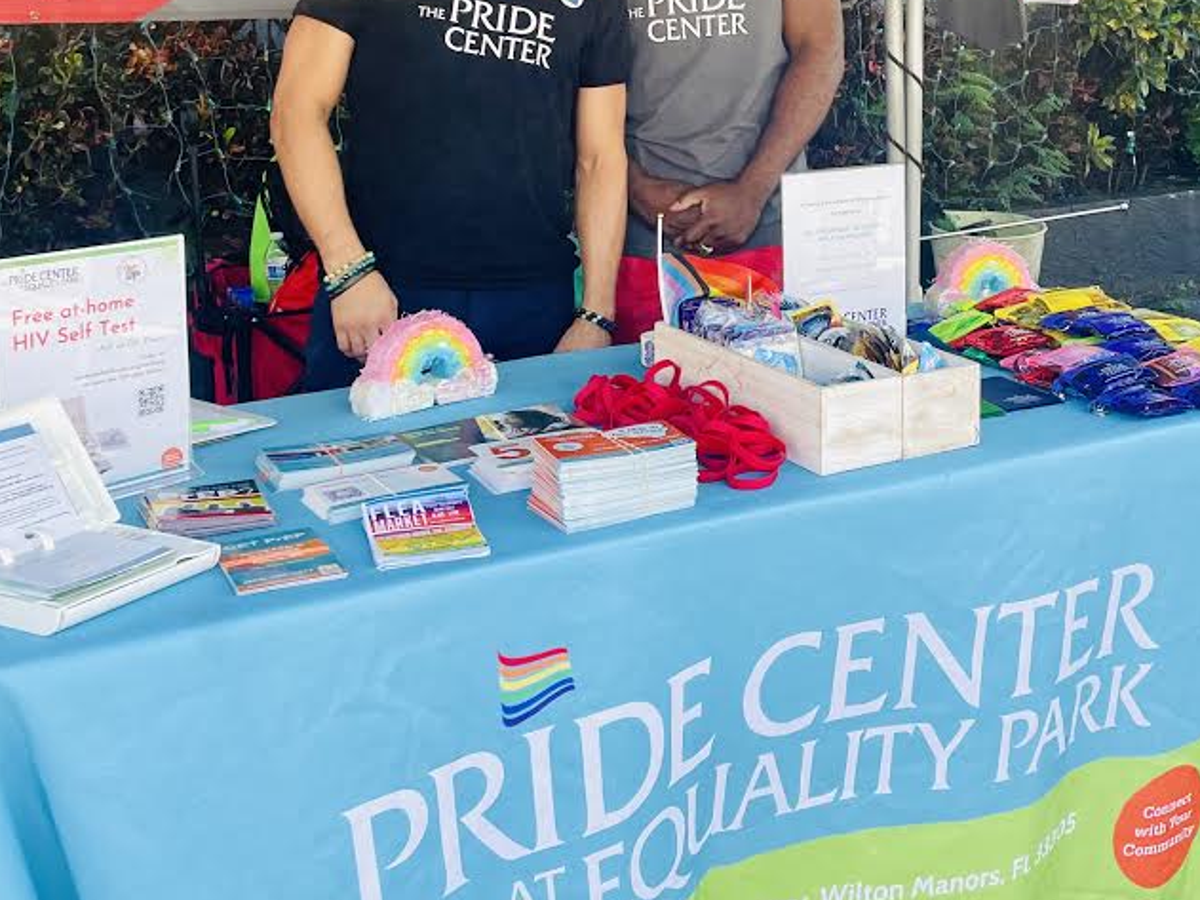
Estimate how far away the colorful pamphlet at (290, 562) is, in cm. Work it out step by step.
Edge pixels: (220, 571), (332, 551)
Real size ≈ 13.2 cm
Size in the image = √((332 − 220)² + (571 − 551)²) = 114 px
Focal length ≈ 1530 px
Distance = focal length × real size / size in the image = 1530 × 13.2 / 114 = 177.2 cm
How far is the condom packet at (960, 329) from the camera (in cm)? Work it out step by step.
Edge pixels: (934, 340), (990, 313)
Real size ≈ 11.2 cm
Size in the image = √((990 − 934)² + (340 − 313)²) = 62 px
Distance = focal length × real size / size in the image = 1530 × 11.2 / 62 = 276.4 cm
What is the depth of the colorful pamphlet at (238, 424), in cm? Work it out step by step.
Edge pixels: (190, 412), (275, 425)
Real size ≈ 13.1 cm
Size in the image = √((275 − 190)² + (425 − 412)²) = 86 px
Distance = focal length × real size / size in the image = 1530 × 13.1 / 86 = 233.1 cm
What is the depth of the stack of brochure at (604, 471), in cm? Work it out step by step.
Edge pixels: (530, 485), (698, 470)
Real size ≈ 21.1 cm
Size in the image = √((698 − 530)² + (485 − 470)²) = 169 px
Distance = focal length × real size / size in the image = 1530 × 21.1 / 169 = 191.0 cm
